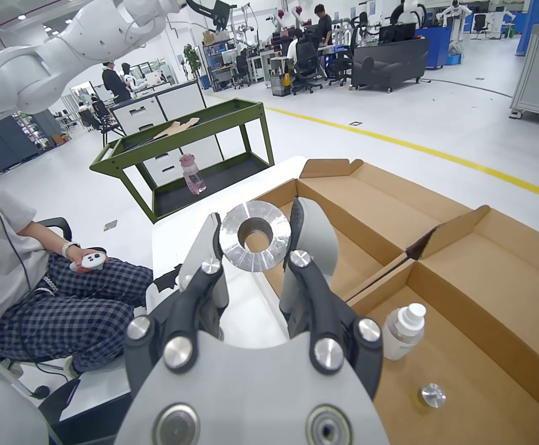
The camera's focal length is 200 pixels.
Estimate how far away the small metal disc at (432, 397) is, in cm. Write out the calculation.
True size ≈ 2.4 cm
Edges: (423, 386), (439, 406)
Size in pixels = √((439 - 423)² + (406 - 386)²) = 26 px
Depth = focal length · true size / size in pixels = 200 · 2.4 / 26 = 18.5 cm
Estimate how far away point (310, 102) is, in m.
3.438
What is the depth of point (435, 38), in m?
2.910
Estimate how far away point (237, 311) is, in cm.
38.4
